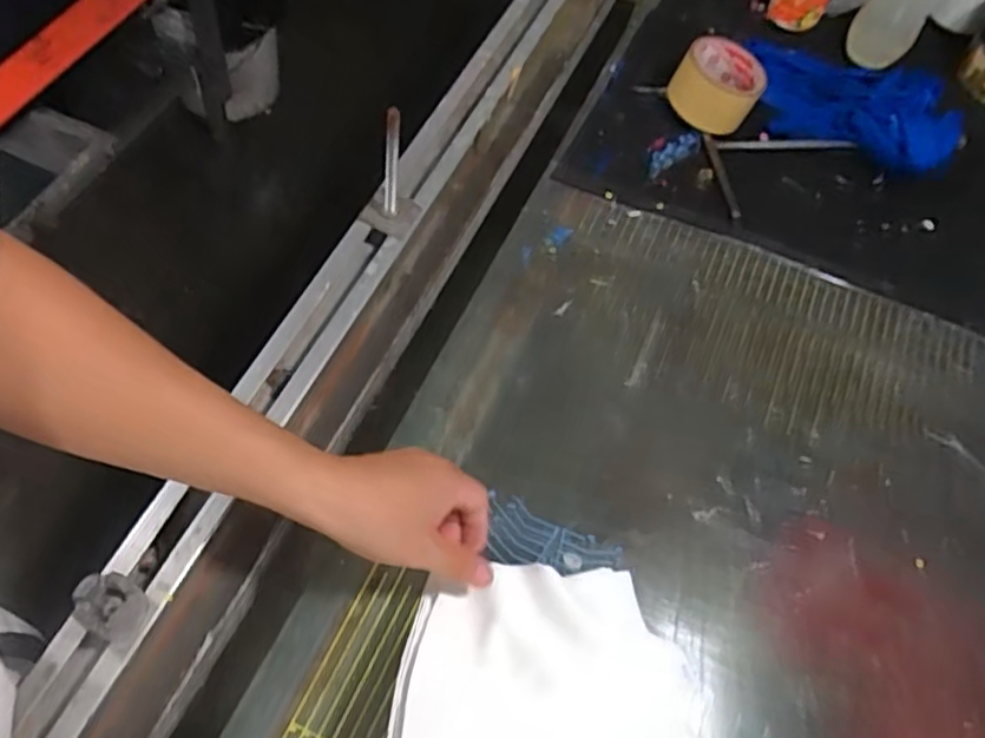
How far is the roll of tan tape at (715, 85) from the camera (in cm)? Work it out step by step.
Edge pixels: (741, 45), (688, 126)
Actual size ≈ 10.2 cm
Size in pixels = √((741 - 688)² + (126 - 45)²) = 97 px
Focal length ≈ 730 px
Depth = focal length × actual size / size in pixels = 730 × 10.2 / 97 = 76.8 cm
